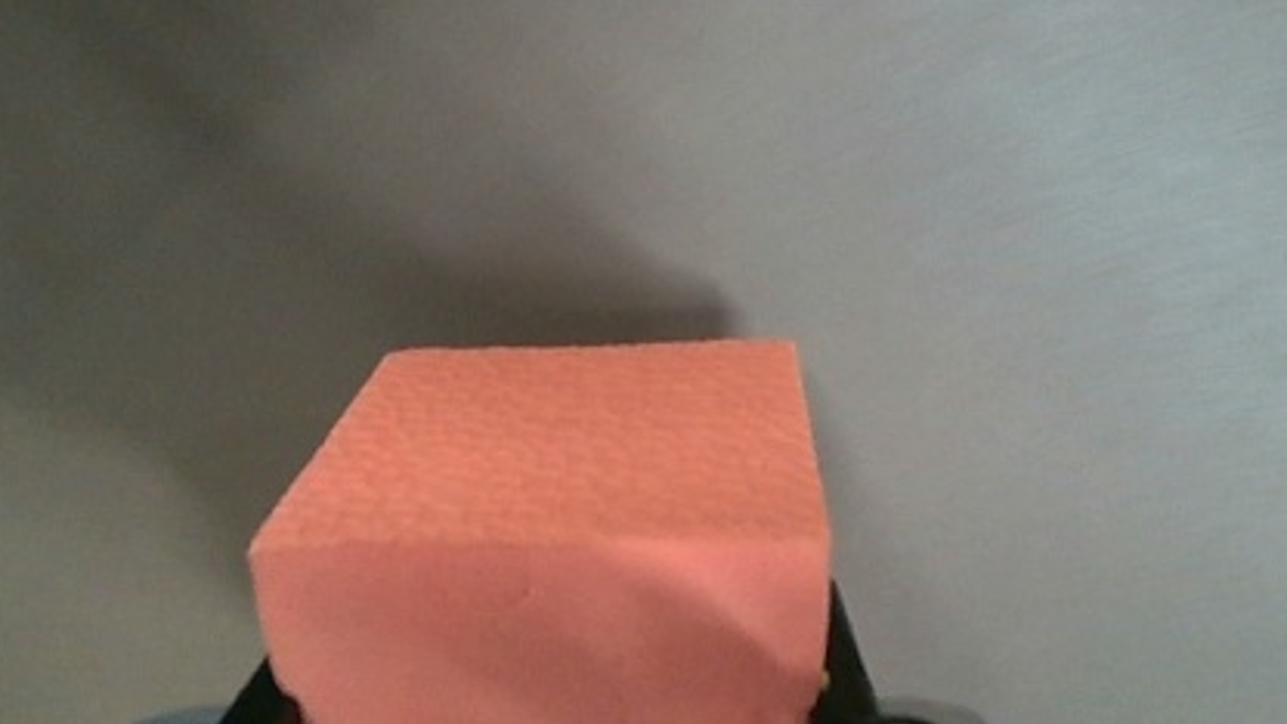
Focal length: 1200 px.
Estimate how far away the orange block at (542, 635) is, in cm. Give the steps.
Actual size ≈ 5.7 cm
Endpoints: (267, 635), (824, 635)
Size in the image = 824 − 267 = 557 px
Distance from the camera = focal length × actual size ÷ size in the image = 1200 × 5.7 ÷ 557 = 12.3 cm
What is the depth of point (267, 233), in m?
0.19
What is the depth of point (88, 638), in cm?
20.4
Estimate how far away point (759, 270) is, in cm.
19.1
